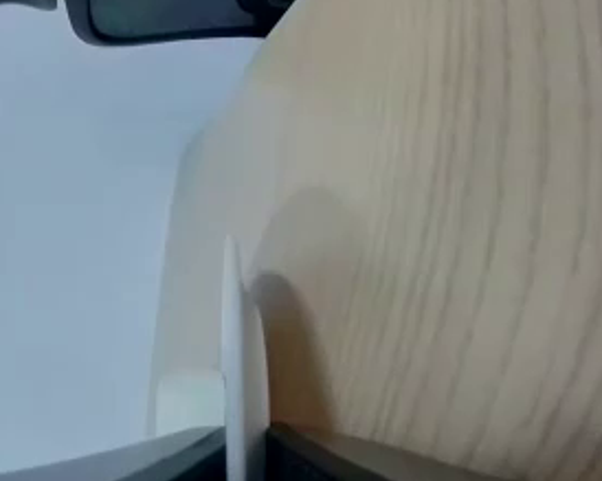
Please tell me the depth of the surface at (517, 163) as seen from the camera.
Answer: Approximately 6.9 cm.
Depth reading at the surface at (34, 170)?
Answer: About 70.2 cm from the camera.
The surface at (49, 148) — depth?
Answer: The surface at (49, 148) sits about 71.4 cm away.
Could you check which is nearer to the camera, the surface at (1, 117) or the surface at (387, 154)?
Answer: That would be the surface at (387, 154).
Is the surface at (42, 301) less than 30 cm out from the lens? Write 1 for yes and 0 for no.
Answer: 0
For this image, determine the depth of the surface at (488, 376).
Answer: I'd estimate 6.6 cm.
